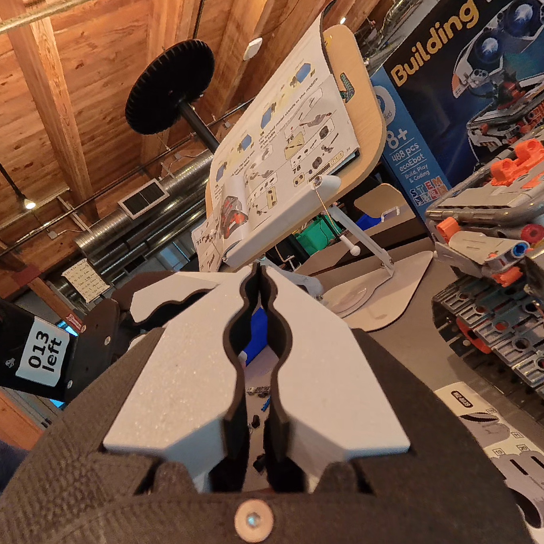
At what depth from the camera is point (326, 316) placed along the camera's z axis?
10.0cm

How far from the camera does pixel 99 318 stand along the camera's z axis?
0.712 feet

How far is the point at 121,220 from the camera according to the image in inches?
188.52

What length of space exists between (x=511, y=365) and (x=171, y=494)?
169 mm

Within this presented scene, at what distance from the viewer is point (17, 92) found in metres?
2.740

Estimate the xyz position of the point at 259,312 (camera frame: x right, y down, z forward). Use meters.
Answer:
(-0.025, 0.079, 0.586)

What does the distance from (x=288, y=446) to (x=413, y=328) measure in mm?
300

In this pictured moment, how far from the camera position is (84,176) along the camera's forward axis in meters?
3.822

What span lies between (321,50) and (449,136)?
0.662ft

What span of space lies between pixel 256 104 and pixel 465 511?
0.596 metres

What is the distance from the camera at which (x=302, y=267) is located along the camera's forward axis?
1.003 meters

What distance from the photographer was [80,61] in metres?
2.995

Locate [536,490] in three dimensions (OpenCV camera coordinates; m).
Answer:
(0.125, 0.105, 0.151)

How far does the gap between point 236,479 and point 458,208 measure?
0.293m

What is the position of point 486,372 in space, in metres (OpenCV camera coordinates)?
(0.149, 0.072, 0.227)

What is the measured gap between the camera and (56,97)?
256.7 centimetres

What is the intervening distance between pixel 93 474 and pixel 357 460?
4.9 cm

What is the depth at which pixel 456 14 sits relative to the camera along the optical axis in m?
0.297
